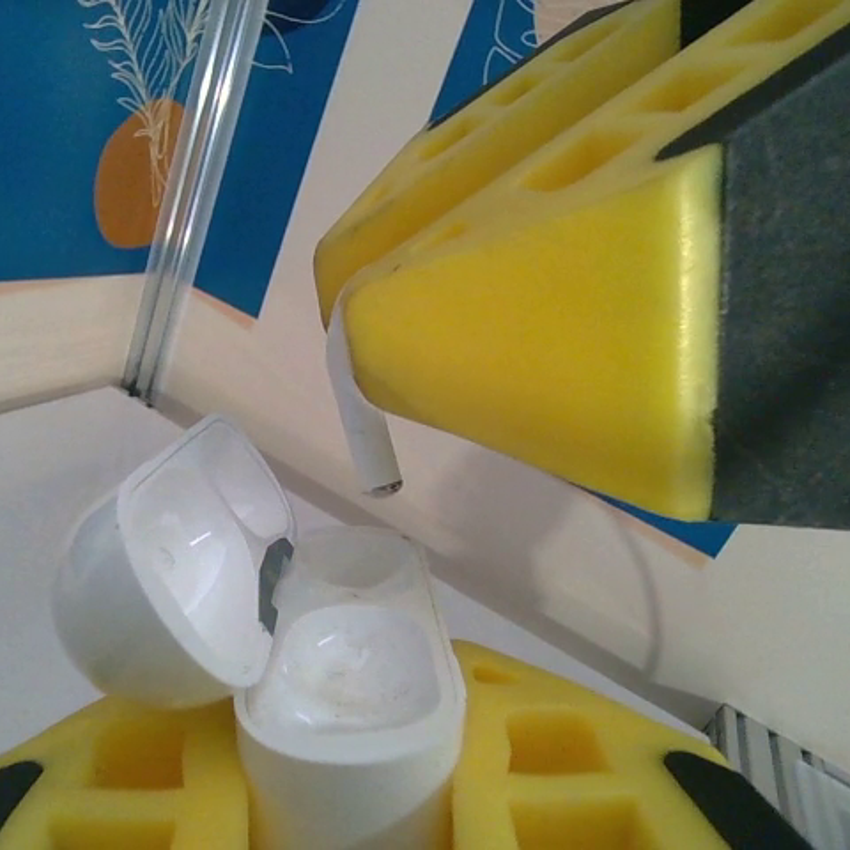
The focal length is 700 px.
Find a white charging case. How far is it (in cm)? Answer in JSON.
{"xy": [185, 606], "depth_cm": 5.9}
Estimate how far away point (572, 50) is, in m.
0.103
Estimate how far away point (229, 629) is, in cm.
6.3
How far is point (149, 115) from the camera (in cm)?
69.8
